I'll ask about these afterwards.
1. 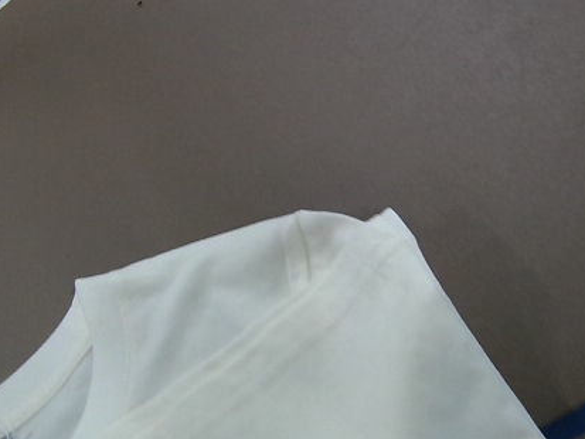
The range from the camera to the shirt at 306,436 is 288 millimetres.
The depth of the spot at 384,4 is 331 millimetres.
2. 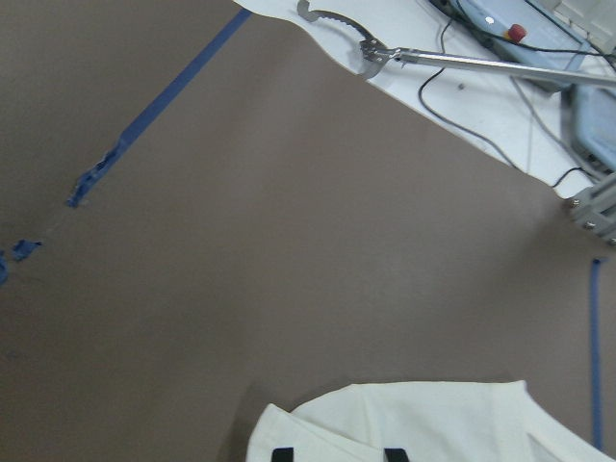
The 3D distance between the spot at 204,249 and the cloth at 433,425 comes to 181 millimetres.
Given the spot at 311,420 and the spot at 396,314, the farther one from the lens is the spot at 396,314.
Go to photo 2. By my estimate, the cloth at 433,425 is 280 millimetres from the camera.
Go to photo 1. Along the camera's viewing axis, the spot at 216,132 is 354 millimetres out.
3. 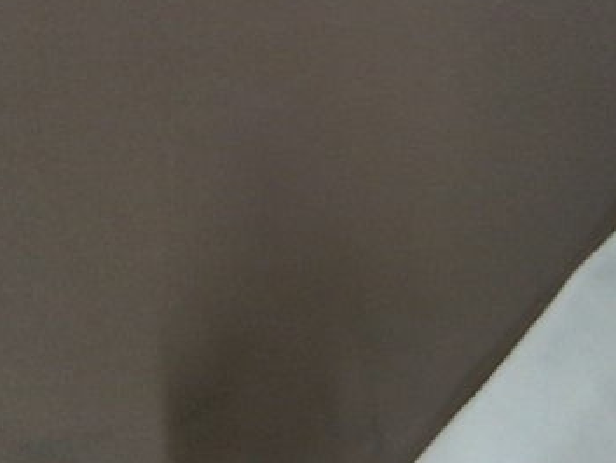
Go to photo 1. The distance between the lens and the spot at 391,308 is 286 millimetres.
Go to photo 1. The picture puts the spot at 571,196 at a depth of 268 millimetres.
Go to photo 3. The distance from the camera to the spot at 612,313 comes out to 162 millimetres.
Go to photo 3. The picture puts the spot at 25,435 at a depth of 152 millimetres.
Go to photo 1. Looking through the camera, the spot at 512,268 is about 270 millimetres away.
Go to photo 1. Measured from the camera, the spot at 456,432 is 260 millimetres away.
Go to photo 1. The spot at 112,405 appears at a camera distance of 336 millimetres.
